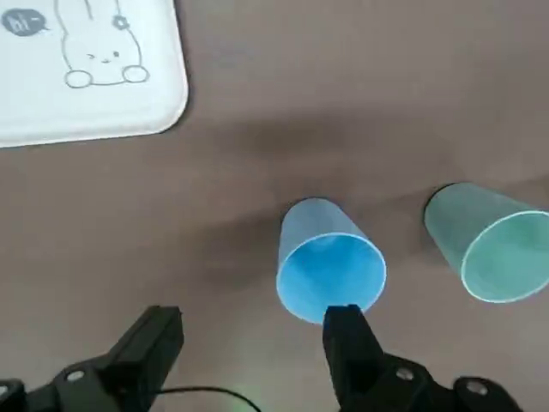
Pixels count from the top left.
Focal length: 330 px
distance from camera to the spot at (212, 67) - 9.5 inches
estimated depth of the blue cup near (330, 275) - 10.9 inches
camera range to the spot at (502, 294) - 9.9 inches
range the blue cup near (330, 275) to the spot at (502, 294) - 5.1 inches
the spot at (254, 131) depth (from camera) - 10.4 inches
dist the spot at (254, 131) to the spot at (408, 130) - 5.0 inches
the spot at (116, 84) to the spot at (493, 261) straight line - 12.8 inches
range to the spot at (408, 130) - 10.7 inches
